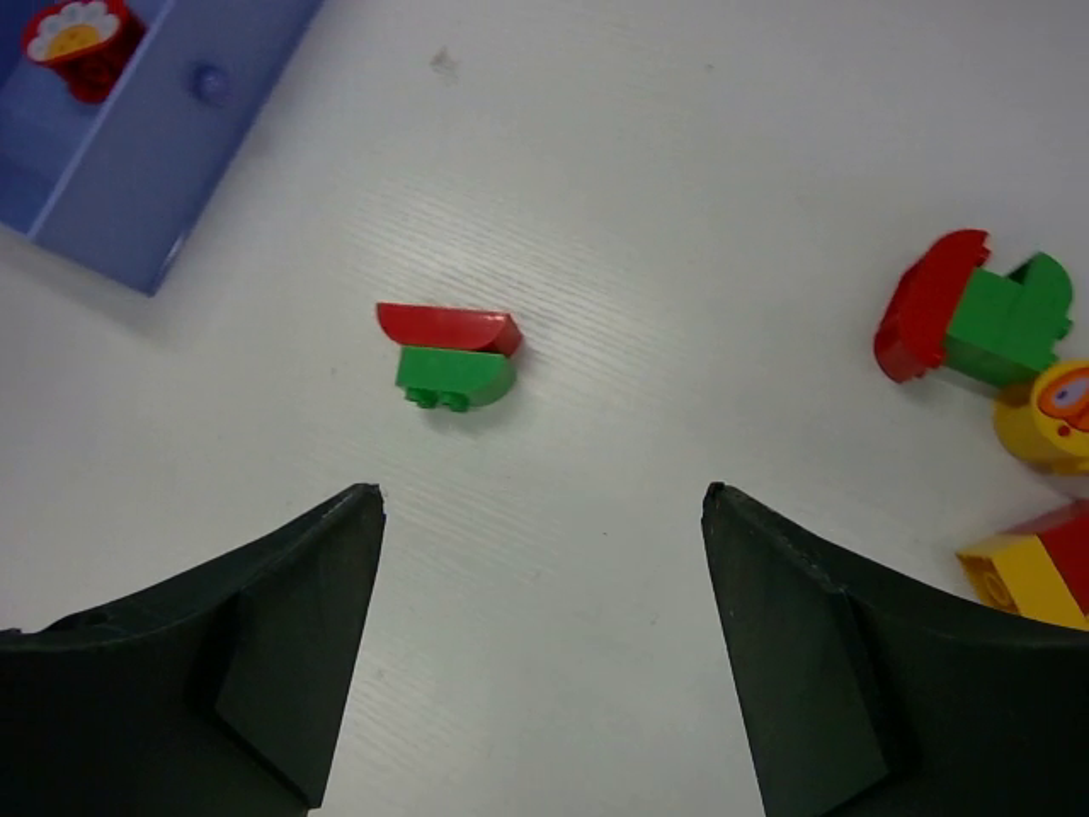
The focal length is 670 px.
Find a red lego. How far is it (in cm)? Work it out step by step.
Location: (909, 339)
Edges: (894, 380), (960, 231)
Size in the image = √((960 - 894)² + (380 - 231)²) = 163 px
Real size ≈ 6.6 cm
Depth = focal length · real size / size in the image = 670 · 6.6 / 163 = 27.1 cm
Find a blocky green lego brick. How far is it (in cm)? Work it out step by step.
Location: (451, 378)
Edges: (397, 375), (510, 385)
Size in the image = √((510 - 397)² + (385 - 375)²) = 113 px
Real size ≈ 5.1 cm
Depth = focal length · real size / size in the image = 670 · 5.1 / 113 = 30.2 cm
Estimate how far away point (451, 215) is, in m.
0.342
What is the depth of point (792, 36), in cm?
33.2
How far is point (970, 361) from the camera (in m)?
0.277
